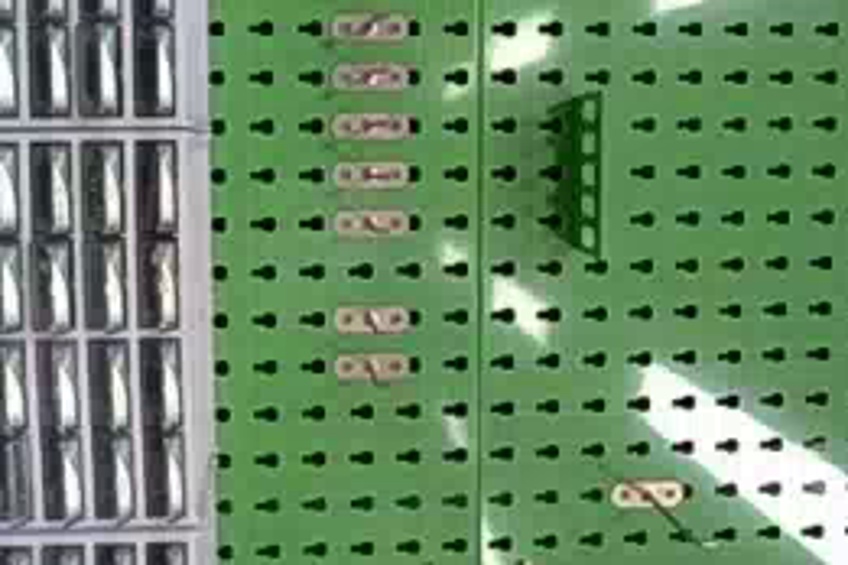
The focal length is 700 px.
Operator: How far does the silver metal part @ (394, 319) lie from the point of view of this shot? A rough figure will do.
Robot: Around 29 inches.
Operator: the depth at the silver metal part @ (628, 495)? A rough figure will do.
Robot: It's roughly 29 inches from the lens.
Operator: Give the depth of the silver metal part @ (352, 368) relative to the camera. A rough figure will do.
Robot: Depth: 29 inches.
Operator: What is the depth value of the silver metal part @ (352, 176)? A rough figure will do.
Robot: The camera is 28 inches from the silver metal part @ (352, 176).
